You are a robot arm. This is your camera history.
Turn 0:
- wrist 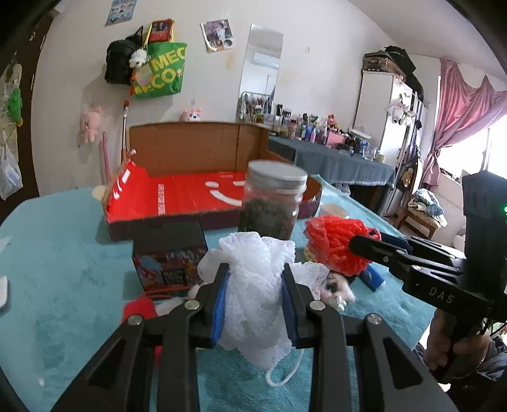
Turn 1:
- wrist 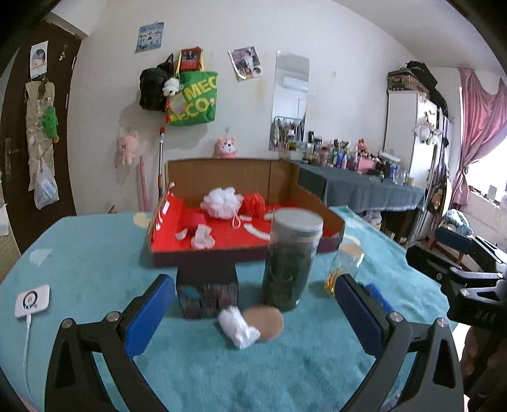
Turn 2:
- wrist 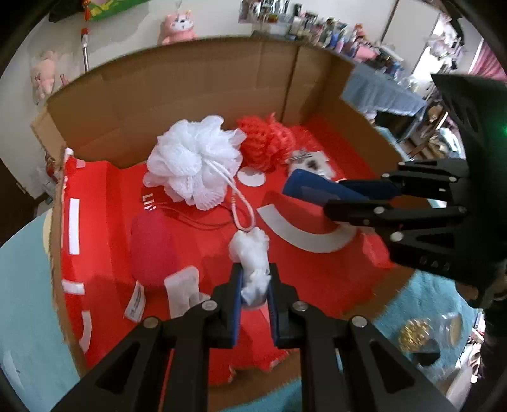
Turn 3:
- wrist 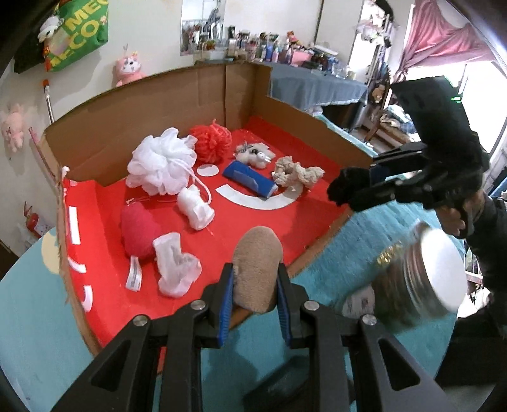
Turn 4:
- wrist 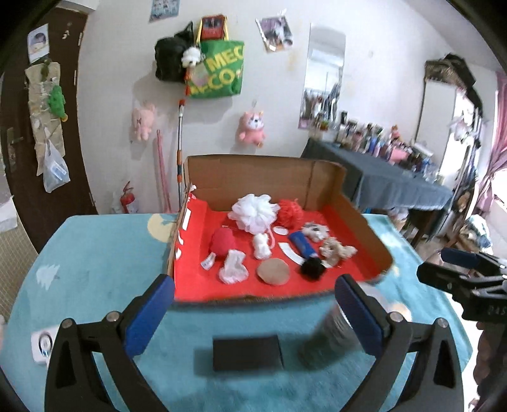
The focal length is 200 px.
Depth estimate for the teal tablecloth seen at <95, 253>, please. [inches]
12.0 in
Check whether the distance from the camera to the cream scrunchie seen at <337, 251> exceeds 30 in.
No
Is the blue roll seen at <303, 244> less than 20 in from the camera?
Yes
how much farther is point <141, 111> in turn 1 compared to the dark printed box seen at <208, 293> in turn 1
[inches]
35.1 in
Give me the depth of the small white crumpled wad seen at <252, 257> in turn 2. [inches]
4.5 in
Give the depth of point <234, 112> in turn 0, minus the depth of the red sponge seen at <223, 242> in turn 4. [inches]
38.1 in
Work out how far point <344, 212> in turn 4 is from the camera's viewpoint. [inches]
16.6 in
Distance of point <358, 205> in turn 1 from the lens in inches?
41.1 in
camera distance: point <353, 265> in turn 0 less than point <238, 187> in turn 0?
Yes
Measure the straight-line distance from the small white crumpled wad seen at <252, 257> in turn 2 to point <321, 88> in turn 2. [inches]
10.5 in
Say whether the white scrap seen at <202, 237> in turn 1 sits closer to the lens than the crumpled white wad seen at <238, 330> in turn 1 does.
No
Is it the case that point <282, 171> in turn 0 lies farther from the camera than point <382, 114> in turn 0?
No
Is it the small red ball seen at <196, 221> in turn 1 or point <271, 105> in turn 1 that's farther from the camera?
Point <271, 105> in turn 1
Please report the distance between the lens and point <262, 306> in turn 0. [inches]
4.0 in
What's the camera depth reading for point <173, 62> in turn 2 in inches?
5.0 in
